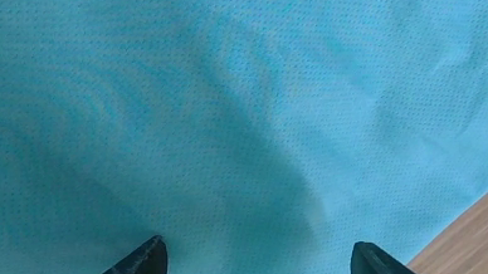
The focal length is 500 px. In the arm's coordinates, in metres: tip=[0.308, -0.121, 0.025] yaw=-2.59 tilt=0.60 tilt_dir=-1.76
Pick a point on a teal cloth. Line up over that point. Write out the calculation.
Teal cloth: at (267, 77)
Going straight down, the gripper lands at: (243, 226)
Error right in the picture ≈ 0.008 m
Error up in the picture ≈ 0.049 m
Picture right, in the arm's axes = (cos(yaw), sin(yaw)) = (cos(-2.59), sin(-2.59)) = (-0.852, -0.524)
Picture up, in the arm's axes = (-sin(yaw), cos(yaw)) = (0.524, -0.852)
Move = error right × picture right + error up × picture up = 0.008 × (-0.852, -0.524) + 0.049 × (0.524, -0.852) = (0.019, -0.046) m
Target = tip + move = (0.308, -0.121) + (0.019, -0.046) = (0.327, -0.167) m
Length of the move = √(0.019² + (-0.046)²) = 0.050 m
Lined up before moving (within 0.02 m)? 0.050 ≥ 0.02, so no
